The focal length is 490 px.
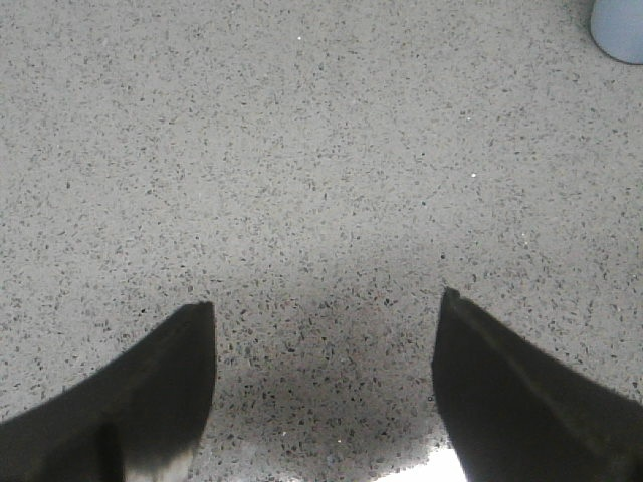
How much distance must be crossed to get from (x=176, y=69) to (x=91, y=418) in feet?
0.969

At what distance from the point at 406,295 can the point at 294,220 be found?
3.01 inches

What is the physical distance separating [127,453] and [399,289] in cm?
21.1

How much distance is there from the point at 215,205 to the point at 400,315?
0.124m

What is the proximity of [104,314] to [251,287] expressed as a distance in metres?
0.080

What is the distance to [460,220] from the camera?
285mm

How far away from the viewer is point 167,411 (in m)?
0.086

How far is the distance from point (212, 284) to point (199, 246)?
0.95 inches

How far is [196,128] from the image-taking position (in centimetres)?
31.1

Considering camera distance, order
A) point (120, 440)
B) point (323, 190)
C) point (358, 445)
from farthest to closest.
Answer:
point (323, 190)
point (358, 445)
point (120, 440)

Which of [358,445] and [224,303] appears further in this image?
[224,303]

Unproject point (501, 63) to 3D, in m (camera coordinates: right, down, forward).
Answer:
(0.117, -0.101, 0.323)

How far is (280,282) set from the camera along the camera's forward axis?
0.900ft

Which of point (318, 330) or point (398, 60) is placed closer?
point (318, 330)

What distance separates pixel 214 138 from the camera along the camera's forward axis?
308 millimetres

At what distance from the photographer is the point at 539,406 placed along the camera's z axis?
0.075 metres

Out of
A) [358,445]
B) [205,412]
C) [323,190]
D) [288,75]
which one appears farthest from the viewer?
[288,75]

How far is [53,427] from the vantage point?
6.6cm

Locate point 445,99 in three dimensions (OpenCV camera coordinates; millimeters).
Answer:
(78, -75, 314)

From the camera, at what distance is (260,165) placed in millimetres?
301

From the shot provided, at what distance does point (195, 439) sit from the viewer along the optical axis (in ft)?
0.325

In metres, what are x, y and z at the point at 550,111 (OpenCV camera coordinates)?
(0.142, -0.067, 0.309)
